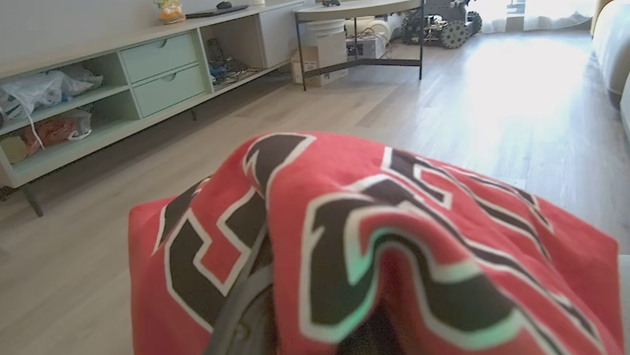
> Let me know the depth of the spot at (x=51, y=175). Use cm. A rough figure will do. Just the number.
162
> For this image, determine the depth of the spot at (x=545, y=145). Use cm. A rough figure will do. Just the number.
134
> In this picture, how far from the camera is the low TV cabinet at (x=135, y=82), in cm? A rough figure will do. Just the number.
157
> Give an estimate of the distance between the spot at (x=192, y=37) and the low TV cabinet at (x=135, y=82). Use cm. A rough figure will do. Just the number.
38
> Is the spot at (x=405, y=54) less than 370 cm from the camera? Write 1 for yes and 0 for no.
1
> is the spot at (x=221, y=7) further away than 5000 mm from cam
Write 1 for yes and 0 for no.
0
